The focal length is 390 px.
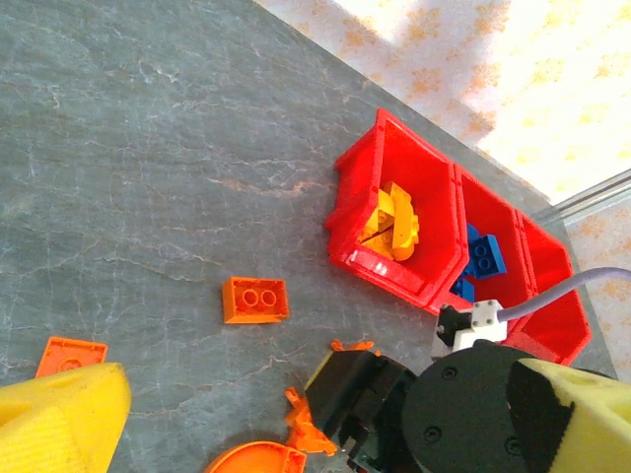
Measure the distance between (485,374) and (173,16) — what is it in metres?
0.45

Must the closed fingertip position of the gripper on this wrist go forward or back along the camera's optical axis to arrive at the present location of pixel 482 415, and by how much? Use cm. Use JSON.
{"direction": "forward", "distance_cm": 3.9}

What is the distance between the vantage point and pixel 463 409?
139 millimetres

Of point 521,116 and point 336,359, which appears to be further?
point 521,116

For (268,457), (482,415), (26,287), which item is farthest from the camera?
(268,457)

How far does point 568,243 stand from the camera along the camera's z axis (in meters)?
0.80

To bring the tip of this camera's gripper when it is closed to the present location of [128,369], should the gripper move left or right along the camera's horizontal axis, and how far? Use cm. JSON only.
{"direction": "left", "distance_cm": 12.0}

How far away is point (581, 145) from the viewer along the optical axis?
73.4 centimetres

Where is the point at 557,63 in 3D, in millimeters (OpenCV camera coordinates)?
(387, -272, 601)

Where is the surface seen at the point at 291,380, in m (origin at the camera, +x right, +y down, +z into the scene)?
(-0.016, 0.116, 0.313)

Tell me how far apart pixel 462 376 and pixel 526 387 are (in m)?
0.07

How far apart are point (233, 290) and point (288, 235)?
101 millimetres

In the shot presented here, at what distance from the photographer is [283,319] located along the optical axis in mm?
315

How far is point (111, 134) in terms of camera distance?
1.037ft

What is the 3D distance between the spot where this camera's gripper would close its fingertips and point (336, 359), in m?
0.19

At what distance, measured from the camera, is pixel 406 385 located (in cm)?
22.5

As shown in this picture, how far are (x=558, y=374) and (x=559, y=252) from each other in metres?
0.56

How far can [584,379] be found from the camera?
0.08 m

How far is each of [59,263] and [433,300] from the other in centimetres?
32.7

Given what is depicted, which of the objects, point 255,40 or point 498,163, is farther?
point 498,163

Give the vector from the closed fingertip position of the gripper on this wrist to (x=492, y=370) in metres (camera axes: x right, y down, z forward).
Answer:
(0.067, 0.015, 0.052)

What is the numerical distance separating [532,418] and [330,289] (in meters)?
0.30

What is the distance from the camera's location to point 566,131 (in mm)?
709

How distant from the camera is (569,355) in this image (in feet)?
1.57

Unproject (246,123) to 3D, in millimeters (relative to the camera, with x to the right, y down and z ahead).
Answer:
(-67, -120, 410)

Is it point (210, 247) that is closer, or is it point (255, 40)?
point (210, 247)

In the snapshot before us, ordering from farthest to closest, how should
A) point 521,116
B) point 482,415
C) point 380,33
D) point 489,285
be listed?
1. point 521,116
2. point 380,33
3. point 489,285
4. point 482,415
